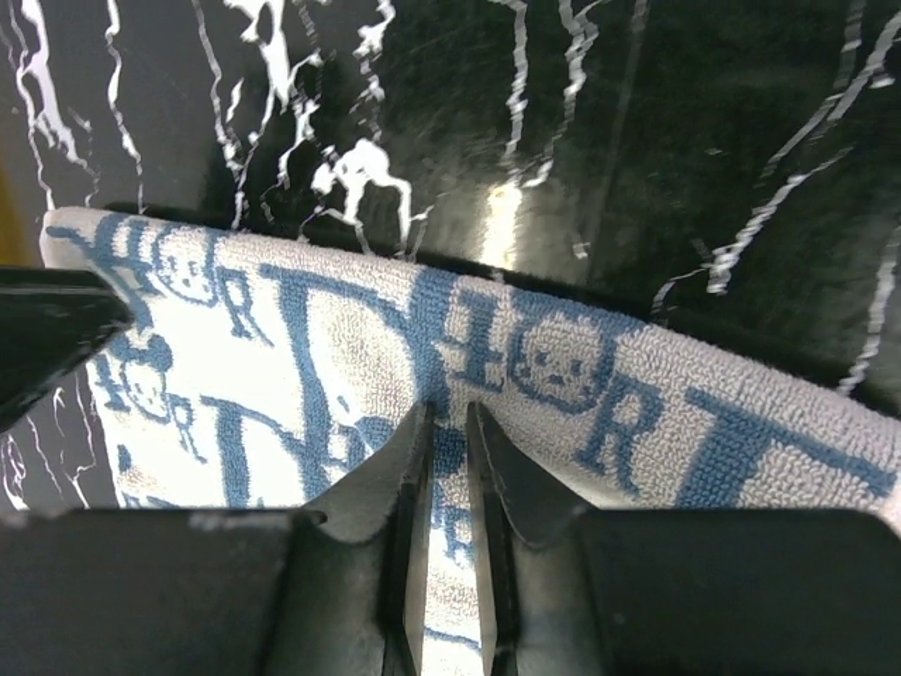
What distance is the towel at pixel (273, 359) from the robot's fingertips? Use inches. A rough figure will do. Answer: 2 inches
